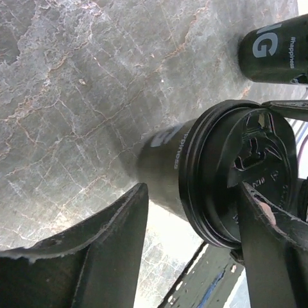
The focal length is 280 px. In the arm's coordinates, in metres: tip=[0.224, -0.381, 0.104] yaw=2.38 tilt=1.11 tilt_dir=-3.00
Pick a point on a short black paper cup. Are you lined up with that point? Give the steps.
Short black paper cup: at (166, 168)
Where the gripper would land if lowered straight down: (176, 187)
Error right in the image ≈ 0.003 m
Error up in the image ≈ 0.008 m
Image right, in the arm's axes = (cos(yaw), sin(yaw)) = (cos(2.38), sin(2.38)) = (-0.724, 0.690)
Image up, in the arm's axes = (-sin(yaw), cos(yaw)) = (-0.690, -0.724)
Move = error right * image right + error up * image up = 0.003 * (-0.724, 0.690) + 0.008 * (-0.690, -0.724) = (-0.008, -0.004) m
New position = tip + move = (0.224, -0.381) + (-0.008, -0.004) = (0.216, -0.385) m
Length of the move = sqrt((-0.008)^2 + (-0.004)^2) = 0.009 m
Lined up (within 0.02 m)? 0.009 < 0.02, so yes
